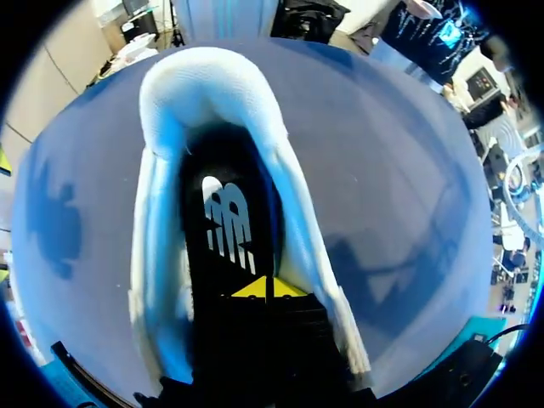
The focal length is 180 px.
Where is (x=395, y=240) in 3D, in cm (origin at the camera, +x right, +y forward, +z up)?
(13.7, 16.0, -3.5)

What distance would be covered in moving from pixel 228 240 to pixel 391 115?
277 mm

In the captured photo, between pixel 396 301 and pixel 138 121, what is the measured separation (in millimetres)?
369

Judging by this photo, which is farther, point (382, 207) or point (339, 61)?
point (339, 61)

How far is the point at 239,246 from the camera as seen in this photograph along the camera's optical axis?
0.107 metres

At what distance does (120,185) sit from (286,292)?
18.5 cm

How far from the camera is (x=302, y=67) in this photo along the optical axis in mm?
193

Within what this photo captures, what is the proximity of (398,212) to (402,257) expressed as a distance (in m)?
0.053

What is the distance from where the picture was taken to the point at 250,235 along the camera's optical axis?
0.352ft

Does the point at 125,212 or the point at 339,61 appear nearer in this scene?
the point at 125,212

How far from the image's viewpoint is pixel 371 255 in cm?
15.4

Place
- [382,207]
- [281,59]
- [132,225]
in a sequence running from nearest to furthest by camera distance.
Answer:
[132,225] → [382,207] → [281,59]

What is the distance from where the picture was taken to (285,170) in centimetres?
6.1

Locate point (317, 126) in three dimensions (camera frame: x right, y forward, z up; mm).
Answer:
(50, 173, 87)

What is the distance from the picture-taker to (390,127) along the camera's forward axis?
0.192 m

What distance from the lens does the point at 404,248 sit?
16.0 cm

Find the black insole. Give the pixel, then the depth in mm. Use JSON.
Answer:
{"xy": [226, 221], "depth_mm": 108}

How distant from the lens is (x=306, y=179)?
160 mm
